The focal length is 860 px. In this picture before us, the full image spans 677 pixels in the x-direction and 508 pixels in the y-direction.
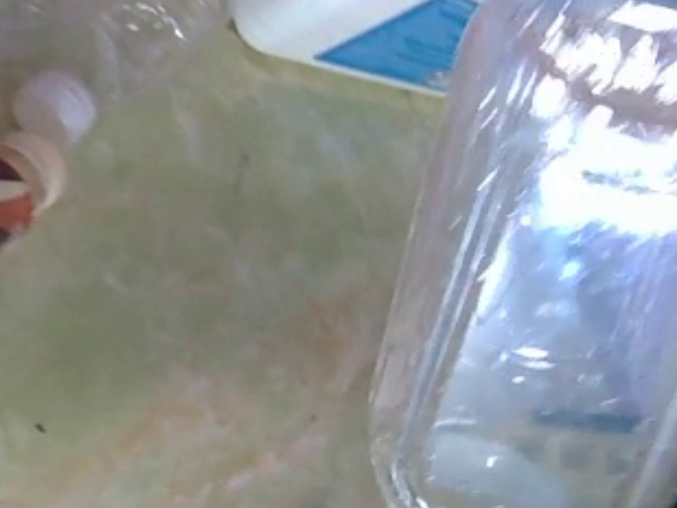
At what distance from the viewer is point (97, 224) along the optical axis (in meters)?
0.38

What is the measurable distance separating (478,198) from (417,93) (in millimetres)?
489

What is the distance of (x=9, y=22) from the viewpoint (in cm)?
32.8

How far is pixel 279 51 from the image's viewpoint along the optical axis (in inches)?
19.43

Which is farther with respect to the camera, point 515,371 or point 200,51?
point 200,51

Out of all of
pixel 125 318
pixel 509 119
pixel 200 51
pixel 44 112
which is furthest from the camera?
pixel 200 51

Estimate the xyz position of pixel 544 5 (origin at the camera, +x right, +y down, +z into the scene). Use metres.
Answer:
(0.033, -0.040, 0.138)

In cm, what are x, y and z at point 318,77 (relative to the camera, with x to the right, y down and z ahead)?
(-1.3, -11.2, 53.8)

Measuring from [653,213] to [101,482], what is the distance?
0.920ft

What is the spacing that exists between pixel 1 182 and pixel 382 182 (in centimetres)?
29.3

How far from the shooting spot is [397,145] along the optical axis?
1.912 feet

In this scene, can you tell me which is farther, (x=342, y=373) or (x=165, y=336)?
(x=342, y=373)

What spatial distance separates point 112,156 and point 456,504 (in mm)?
279

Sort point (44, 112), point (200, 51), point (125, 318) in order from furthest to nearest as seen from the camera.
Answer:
point (200, 51), point (125, 318), point (44, 112)

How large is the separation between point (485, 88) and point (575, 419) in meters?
0.06

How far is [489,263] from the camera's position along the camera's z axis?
0.482 ft

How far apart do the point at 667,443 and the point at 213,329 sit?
0.29m

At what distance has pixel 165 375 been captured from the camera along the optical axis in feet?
1.28

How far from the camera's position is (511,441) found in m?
0.16

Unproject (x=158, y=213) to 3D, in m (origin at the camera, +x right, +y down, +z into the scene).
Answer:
(-0.087, -0.020, 0.412)

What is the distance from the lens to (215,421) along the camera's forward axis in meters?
0.41

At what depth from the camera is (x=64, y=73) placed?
355mm

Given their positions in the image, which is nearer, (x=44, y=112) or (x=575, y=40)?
(x=575, y=40)
